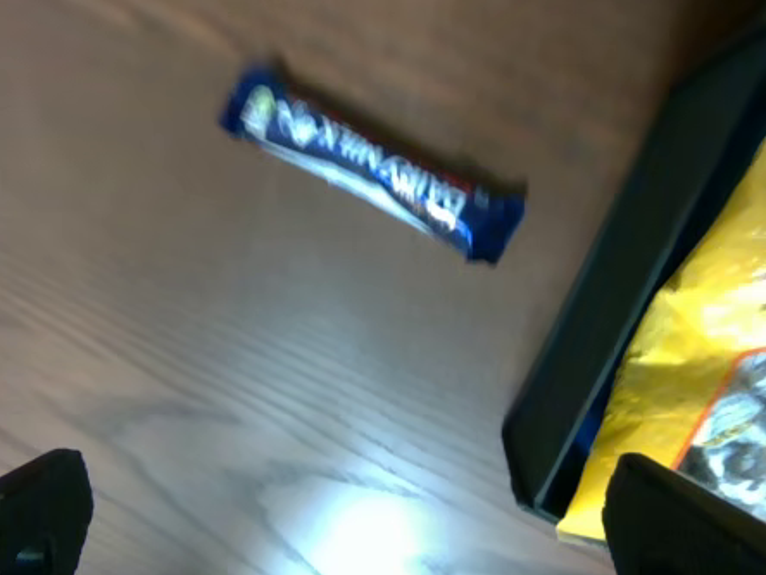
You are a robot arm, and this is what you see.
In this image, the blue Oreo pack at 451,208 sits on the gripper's right.
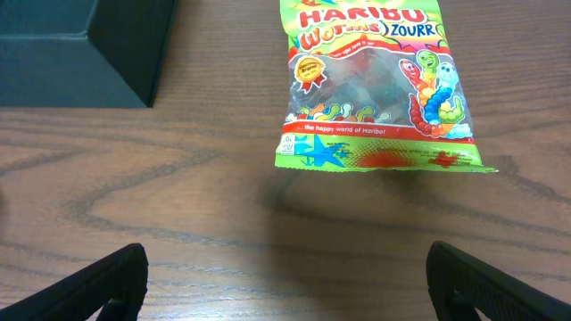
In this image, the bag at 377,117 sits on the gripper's right.
